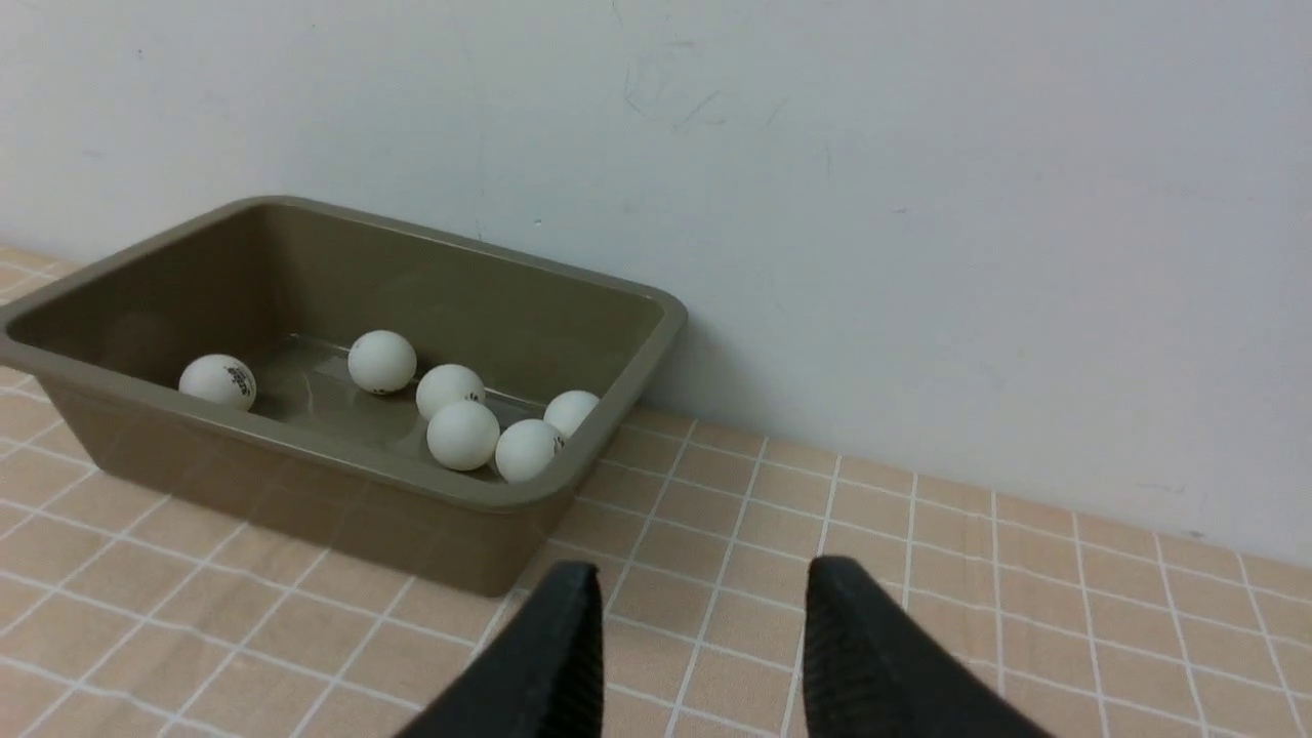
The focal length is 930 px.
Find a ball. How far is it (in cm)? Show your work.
Location: (380, 360)
Edge pixels: (382, 330), (382, 394)
Apparent size = 394 − 330 = 64 px
Actual size ≈ 3.9 cm
Depth = focal length × actual size / apparent size = 930 × 3.9 / 64 = 56.7 cm
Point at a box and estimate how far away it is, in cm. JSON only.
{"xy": [280, 275], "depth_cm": 61.8}
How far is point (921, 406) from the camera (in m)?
0.577
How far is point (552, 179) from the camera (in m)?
0.562
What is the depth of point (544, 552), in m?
0.494
